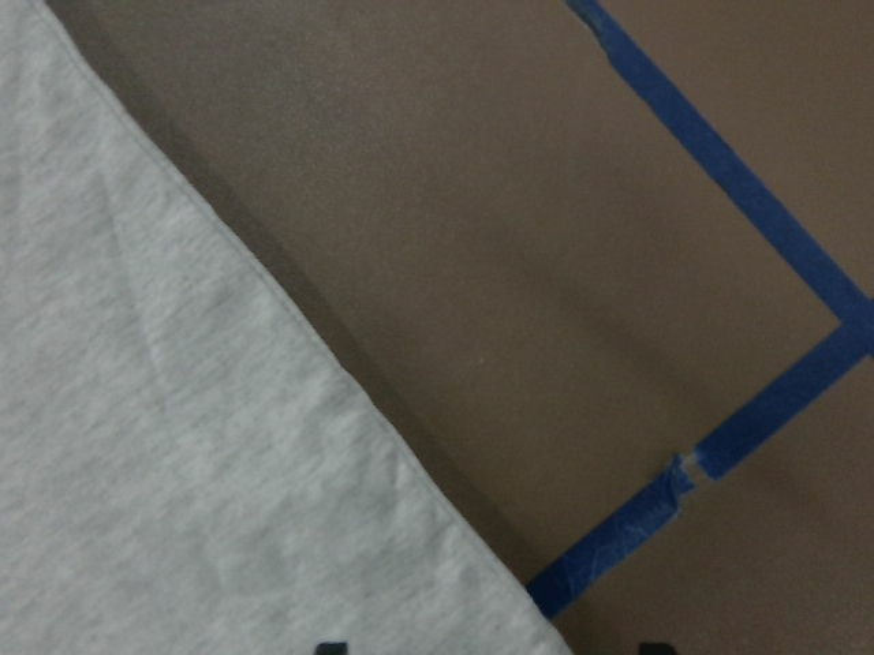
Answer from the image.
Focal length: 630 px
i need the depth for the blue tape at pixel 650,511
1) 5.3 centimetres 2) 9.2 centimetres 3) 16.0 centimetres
3)
